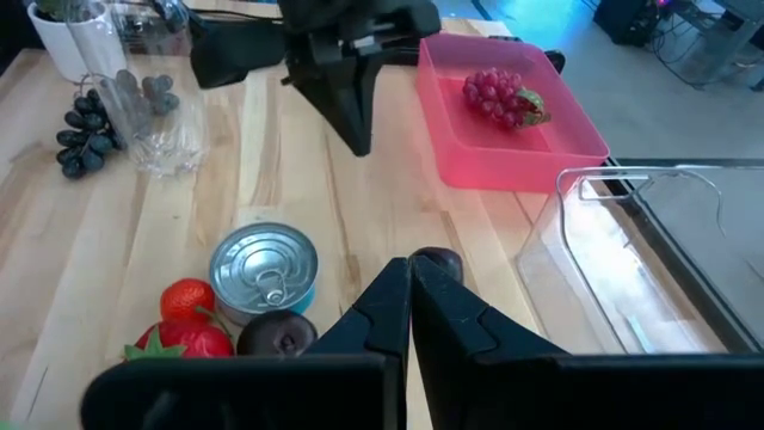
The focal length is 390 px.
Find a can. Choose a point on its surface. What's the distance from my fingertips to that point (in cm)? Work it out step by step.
Where the fingertips would meet: pixel (417, 277), depth ≈ 10.9 cm
Can: pixel (264, 264), depth ≈ 31.7 cm
Ahead = object depth − fingertip depth = 31.7 − 10.9 = 20.8 cm
Right of the fingertips ≈ -10.5 cm
Down from the fingertips ≈ 2.5 cm
Distance = √(ahead² + right² + down²) = √(20.8² + (-10.5)² + 2.5²) = 23.4 cm
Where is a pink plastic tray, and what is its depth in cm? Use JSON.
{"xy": [490, 157], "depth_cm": 40.9}
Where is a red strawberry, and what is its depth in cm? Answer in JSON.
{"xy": [186, 339], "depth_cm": 23.9}
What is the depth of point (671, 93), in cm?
258.4
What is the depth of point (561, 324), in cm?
35.7
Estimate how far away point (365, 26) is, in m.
0.264
